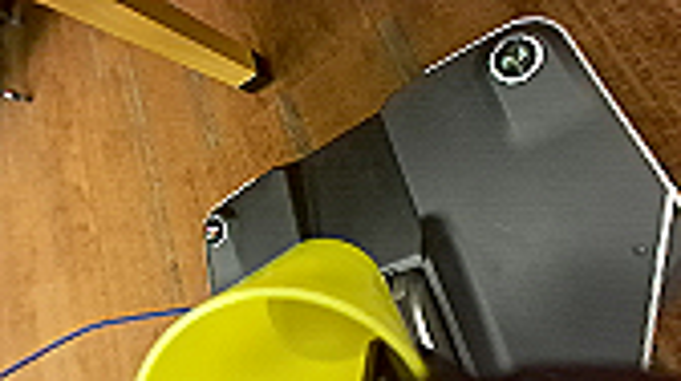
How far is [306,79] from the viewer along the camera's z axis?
930 millimetres

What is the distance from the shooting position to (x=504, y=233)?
0.400 metres

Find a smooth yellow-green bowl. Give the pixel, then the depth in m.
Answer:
(297, 330), 0.171 m

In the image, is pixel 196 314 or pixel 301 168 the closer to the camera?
pixel 196 314

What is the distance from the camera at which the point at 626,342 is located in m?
0.327

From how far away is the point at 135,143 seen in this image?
1343mm

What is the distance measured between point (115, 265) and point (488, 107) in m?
1.433

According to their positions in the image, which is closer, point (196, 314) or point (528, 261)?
point (196, 314)

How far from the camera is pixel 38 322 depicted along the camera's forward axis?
1.696 meters

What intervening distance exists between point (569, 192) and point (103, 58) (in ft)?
5.754

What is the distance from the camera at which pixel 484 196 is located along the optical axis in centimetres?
41.8

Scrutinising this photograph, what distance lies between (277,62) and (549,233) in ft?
2.676

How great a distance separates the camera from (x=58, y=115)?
1.712m

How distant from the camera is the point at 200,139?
1.144 meters

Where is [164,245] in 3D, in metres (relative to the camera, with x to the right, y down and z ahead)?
(-0.582, 0.183, 1.215)

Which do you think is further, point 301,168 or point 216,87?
point 216,87

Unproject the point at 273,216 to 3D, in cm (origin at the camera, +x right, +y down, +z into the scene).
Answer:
(-10.9, 4.4, 60.4)

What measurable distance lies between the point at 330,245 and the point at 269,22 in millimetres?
976
